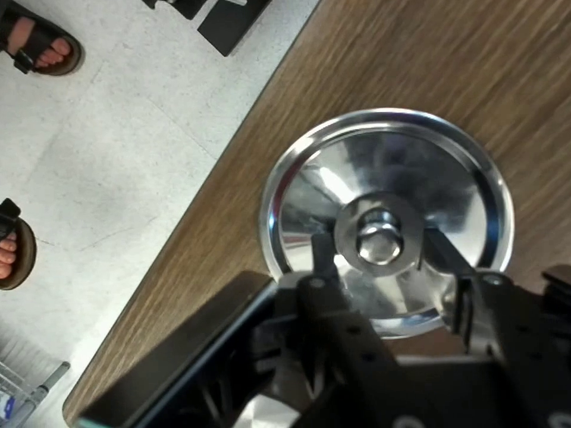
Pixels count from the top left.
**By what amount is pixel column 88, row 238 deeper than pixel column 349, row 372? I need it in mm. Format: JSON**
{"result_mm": 924}

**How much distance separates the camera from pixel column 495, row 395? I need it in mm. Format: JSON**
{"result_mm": 85}

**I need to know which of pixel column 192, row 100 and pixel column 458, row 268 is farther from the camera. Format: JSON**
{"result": "pixel column 192, row 100"}

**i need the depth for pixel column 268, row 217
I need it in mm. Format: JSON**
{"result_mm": 164}

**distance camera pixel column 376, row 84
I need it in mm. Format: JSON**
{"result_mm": 143}

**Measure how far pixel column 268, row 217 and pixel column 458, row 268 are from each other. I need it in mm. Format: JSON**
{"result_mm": 69}

